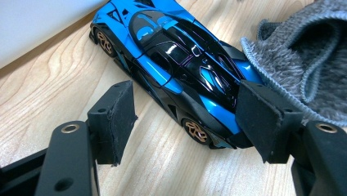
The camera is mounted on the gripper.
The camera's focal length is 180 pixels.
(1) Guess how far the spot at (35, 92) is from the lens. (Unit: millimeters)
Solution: It's 113 mm away.
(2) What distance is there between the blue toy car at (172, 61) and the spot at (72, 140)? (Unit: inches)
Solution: Straight line: 2.6 in.
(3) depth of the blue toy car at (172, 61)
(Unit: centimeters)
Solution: About 10.5 cm.
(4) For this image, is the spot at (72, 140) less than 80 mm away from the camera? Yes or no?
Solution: Yes
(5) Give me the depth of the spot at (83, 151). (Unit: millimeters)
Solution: 56 mm from the camera.
